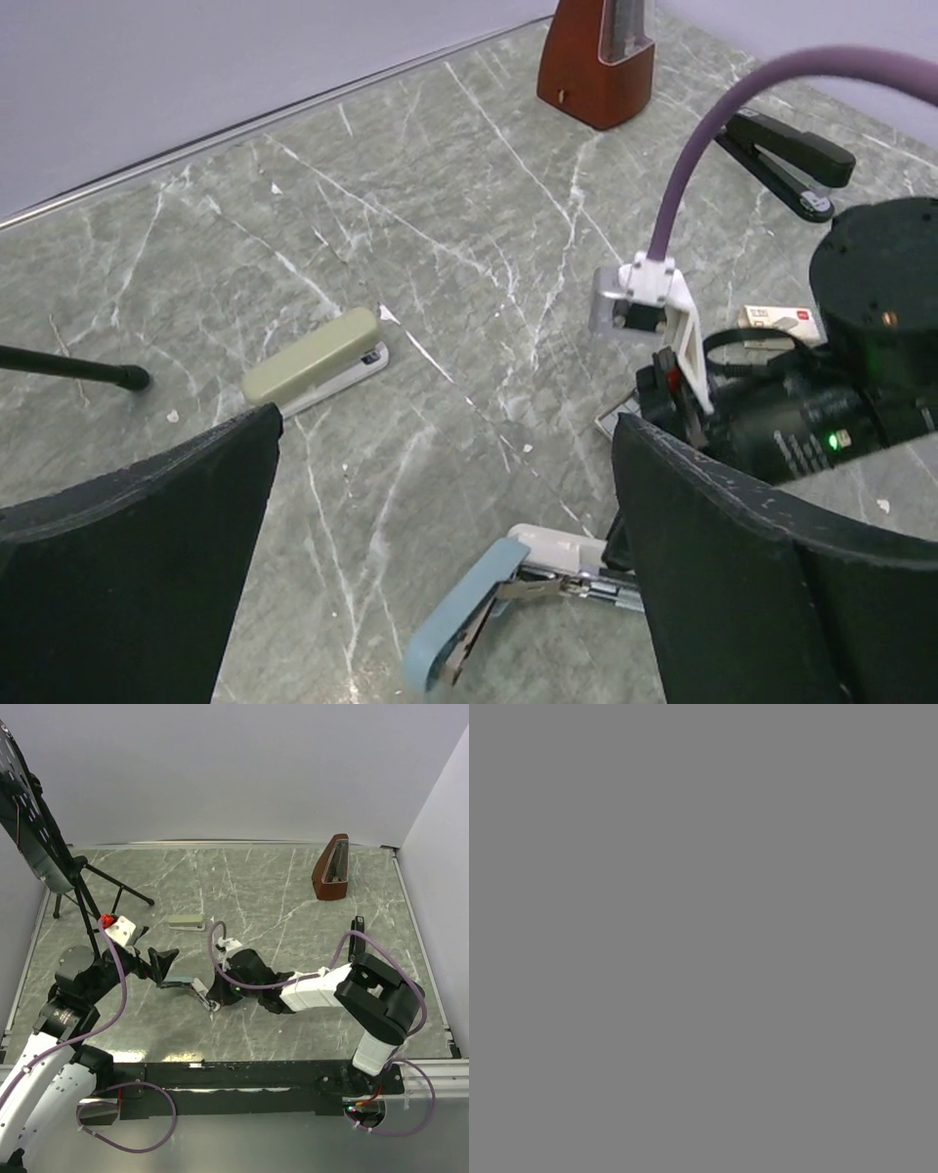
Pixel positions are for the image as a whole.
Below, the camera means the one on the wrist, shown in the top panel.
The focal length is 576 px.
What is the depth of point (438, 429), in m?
0.414
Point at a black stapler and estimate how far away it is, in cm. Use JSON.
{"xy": [792, 155], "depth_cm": 53.1}
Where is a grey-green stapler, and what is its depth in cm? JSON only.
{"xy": [315, 360], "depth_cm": 39.4}
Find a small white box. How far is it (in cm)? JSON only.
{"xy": [773, 315], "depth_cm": 45.6}
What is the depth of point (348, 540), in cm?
36.7
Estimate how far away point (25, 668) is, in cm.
6.7
